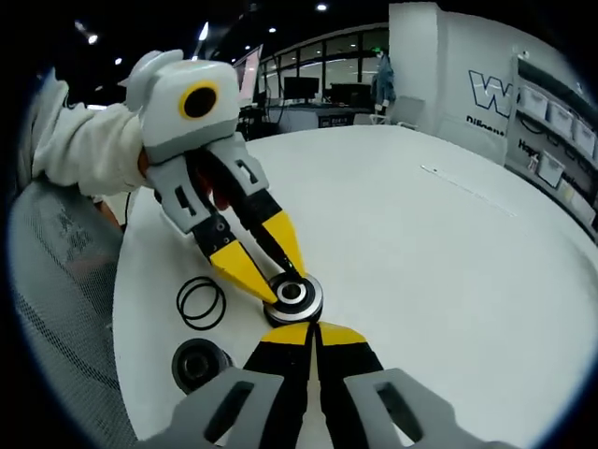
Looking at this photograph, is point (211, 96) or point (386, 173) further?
point (386, 173)

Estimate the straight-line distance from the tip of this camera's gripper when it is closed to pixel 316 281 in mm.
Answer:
27

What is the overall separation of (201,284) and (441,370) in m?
0.202

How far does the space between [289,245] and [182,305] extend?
0.355 ft

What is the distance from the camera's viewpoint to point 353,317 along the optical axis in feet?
0.423

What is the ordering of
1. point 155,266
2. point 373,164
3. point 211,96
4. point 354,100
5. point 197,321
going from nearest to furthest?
point 211,96 → point 197,321 → point 155,266 → point 373,164 → point 354,100

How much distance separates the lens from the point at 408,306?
13.1cm

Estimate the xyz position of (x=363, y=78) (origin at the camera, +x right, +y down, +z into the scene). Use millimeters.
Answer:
(1003, -2725, 2696)

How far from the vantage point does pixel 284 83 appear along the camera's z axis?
2.057 m

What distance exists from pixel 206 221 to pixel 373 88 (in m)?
2.669

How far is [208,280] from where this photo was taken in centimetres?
15.8

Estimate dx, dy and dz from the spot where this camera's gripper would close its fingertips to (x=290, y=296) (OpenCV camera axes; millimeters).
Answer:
(-16, -17, -1)

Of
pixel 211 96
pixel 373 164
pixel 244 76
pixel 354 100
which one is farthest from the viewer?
pixel 354 100

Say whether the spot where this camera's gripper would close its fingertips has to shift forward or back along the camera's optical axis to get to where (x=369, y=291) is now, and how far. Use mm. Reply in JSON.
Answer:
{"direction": "forward", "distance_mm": 20}

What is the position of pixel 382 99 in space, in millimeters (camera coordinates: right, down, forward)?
(869, -1517, 1834)

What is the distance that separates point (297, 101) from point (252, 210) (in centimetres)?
275.2

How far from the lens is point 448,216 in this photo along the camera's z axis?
22.2 centimetres

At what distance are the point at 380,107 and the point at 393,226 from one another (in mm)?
2362

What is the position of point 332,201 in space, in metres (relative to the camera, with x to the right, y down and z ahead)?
(0.031, -0.036, 0.253)

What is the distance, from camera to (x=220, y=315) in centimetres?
13.0

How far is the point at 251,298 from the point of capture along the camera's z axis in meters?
0.144

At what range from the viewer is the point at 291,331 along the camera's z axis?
91 mm

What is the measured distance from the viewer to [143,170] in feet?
0.353

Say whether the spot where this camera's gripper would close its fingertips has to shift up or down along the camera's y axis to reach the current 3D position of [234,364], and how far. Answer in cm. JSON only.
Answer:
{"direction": "down", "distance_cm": 2.7}

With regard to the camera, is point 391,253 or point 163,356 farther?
point 391,253

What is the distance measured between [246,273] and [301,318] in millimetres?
44

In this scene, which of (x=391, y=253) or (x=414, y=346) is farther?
(x=391, y=253)
